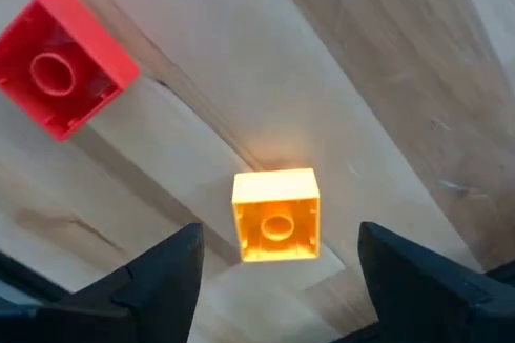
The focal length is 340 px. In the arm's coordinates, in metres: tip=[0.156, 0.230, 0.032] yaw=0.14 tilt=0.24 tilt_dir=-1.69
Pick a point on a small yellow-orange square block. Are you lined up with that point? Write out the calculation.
Small yellow-orange square block: pixel (275, 228)
Where the gripper would land: (284, 195)
Offset right in the picture: about -0.003 m
Offset up in the picture: about -0.016 m
Picture right, in the arm's axes = (cos(yaw), sin(yaw)) = (cos(0.14), sin(0.14)) = (0.990, 0.140)
Picture up, in the arm's axes = (-sin(yaw), cos(yaw)) = (-0.140, 0.990)
Move = offset right * picture right + offset up * picture up = -0.003 * (0.990, 0.140) + (-0.016) * (-0.140, 0.990) = (-0.001, -0.016) m
Target = tip + move = (0.156, 0.230) + (-0.001, -0.016) = (0.155, 0.214) m
Distance to move = sqrt((-0.001)^2 + (-0.016)^2) = 0.016 m
Lined up (within 0.02 m)? 0.016 < 0.02, so yes
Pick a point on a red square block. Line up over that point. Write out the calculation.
Red square block: pixel (57, 64)
Where the gripper would land: (284, 195)
Offset right in the picture: about -0.076 m
Offset up in the picture: about 0.045 m
Picture right, in the arm's axes = (cos(yaw), sin(yaw)) = (cos(0.14), sin(0.14)) = (0.990, 0.140)
Picture up, in the arm's axes = (-sin(yaw), cos(yaw)) = (-0.140, 0.990)
Move = offset right * picture right + offset up * picture up = -0.076 * (0.990, 0.140) + 0.045 * (-0.140, 0.990) = (-0.082, 0.034) m
Target = tip + move = (0.156, 0.230) + (-0.082, 0.034) = (0.074, 0.264) m
Distance to move = sqrt((-0.082)^2 + 0.034^2) = 0.089 m
Lined up before the move (within 0.02 m)? 0.089 >= 0.02, so no
